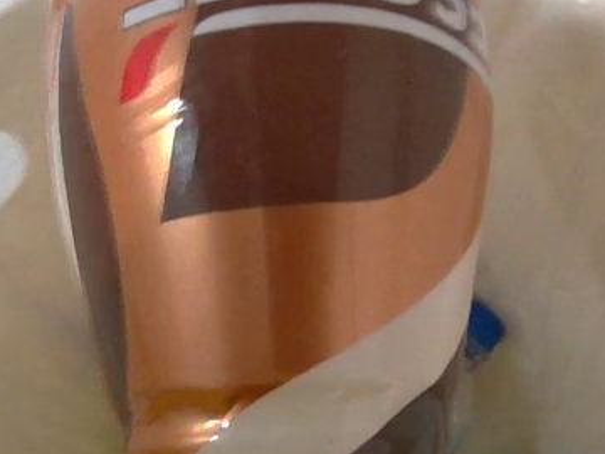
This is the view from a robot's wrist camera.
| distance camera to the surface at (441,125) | 2.7 inches |
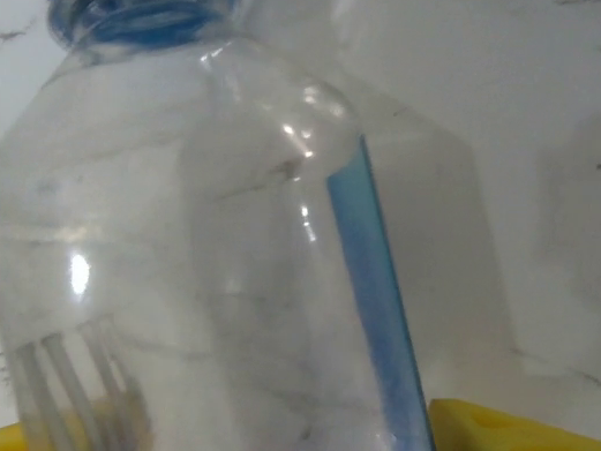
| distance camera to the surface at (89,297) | 4.0 inches |
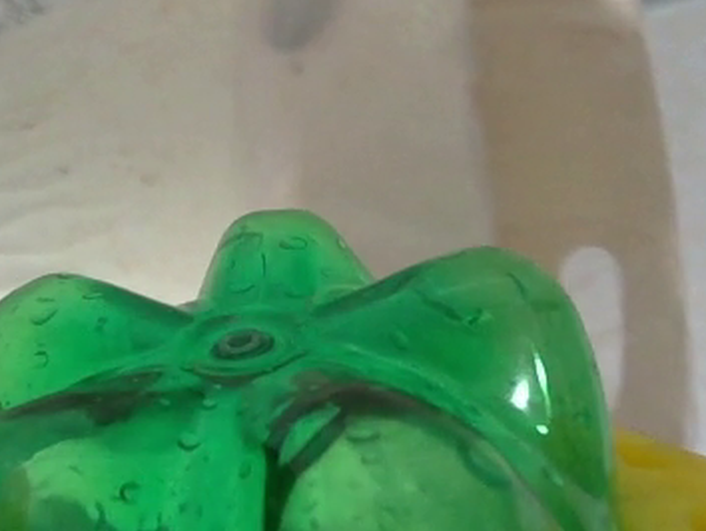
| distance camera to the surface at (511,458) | 2.6 inches |
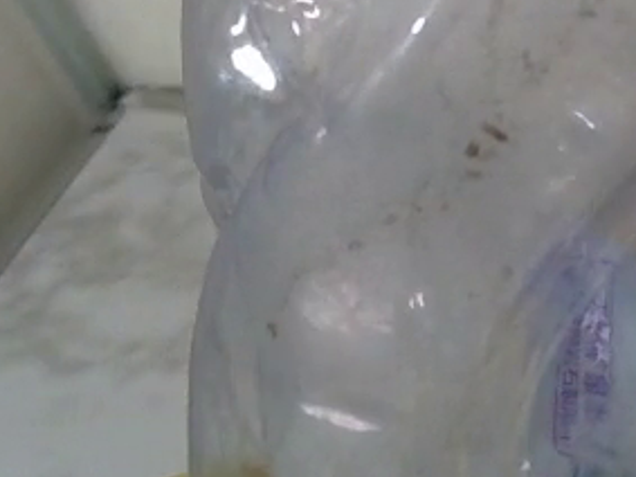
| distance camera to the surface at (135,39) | 32.7 inches |
